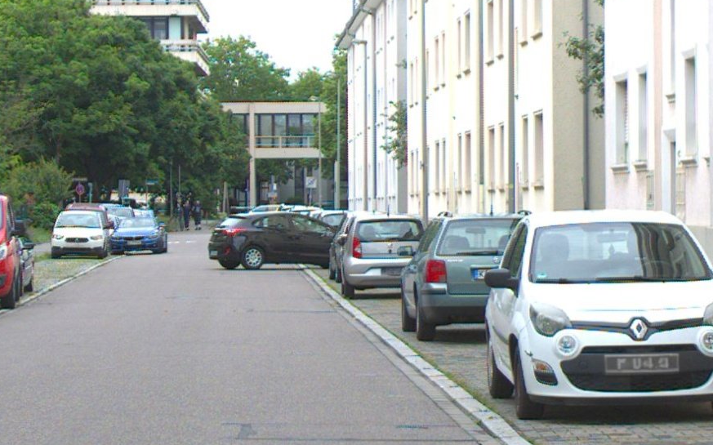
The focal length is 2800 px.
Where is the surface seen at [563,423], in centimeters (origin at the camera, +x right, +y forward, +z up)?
(144, 1948, -139)

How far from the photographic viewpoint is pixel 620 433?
18.7 meters

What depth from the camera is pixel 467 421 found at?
1998 centimetres

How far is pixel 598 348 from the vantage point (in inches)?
767

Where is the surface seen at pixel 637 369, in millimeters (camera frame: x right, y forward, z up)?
(1941, 19443, -1008)

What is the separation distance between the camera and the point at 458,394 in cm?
2288

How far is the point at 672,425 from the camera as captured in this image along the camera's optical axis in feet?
63.7

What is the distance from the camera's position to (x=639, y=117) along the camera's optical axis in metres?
47.3

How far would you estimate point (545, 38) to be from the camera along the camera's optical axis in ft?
196

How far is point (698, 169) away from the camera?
4242 centimetres

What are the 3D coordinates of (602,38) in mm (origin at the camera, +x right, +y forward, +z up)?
(4538, 51812, 3370)

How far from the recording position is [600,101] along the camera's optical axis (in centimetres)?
5473
